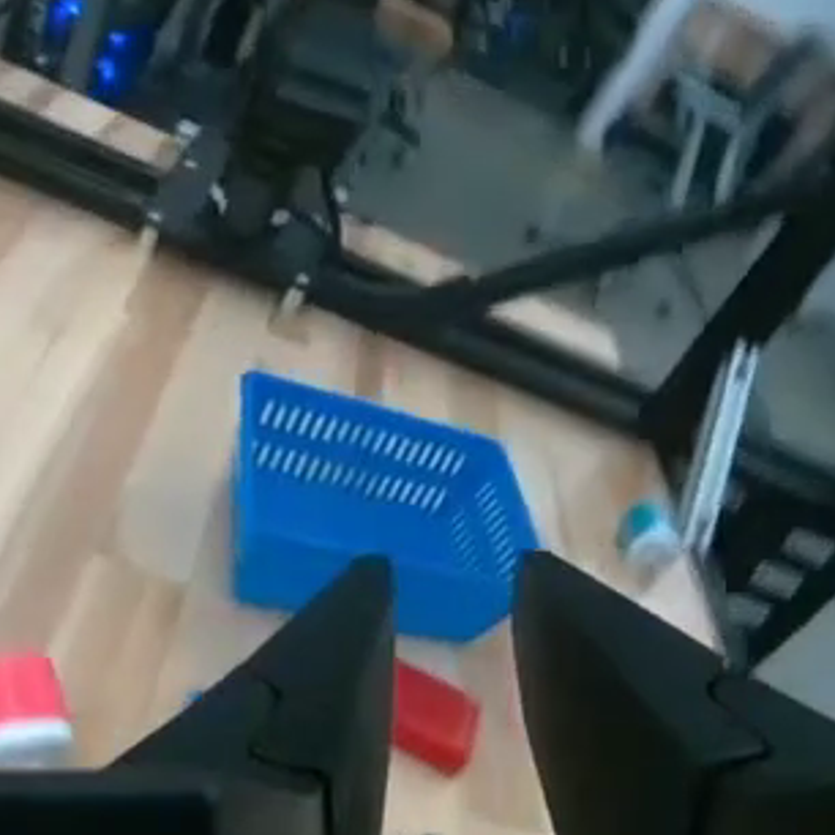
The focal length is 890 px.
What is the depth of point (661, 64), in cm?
409.1
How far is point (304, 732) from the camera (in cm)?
6.3
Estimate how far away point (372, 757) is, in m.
0.08
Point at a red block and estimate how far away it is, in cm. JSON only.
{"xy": [435, 710], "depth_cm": 38.6}
